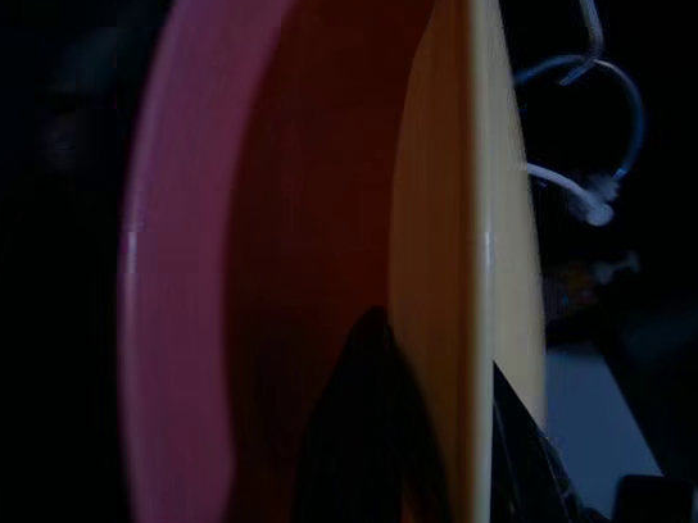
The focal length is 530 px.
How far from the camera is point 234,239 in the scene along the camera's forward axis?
103 mm

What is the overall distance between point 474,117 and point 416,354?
36mm

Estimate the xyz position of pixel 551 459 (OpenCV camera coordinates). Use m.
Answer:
(0.027, 0.027, 0.069)

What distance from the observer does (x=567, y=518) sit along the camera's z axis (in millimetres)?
65

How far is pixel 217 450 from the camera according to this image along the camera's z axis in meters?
0.086

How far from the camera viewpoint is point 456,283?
6.5cm

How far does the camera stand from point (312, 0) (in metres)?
0.108

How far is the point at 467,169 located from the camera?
0.201 feet

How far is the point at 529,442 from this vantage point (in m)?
0.069

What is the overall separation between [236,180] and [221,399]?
42 millimetres

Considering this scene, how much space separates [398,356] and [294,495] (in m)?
0.026

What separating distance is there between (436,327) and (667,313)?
2.957ft

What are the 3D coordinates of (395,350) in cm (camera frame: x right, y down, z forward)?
(0.8, 1.5, 8.5)

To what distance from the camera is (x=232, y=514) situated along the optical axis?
84 millimetres

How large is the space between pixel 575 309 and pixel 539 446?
796 mm

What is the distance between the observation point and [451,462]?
67mm

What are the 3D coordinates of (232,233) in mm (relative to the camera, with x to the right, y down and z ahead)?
(-22, -5, 102)
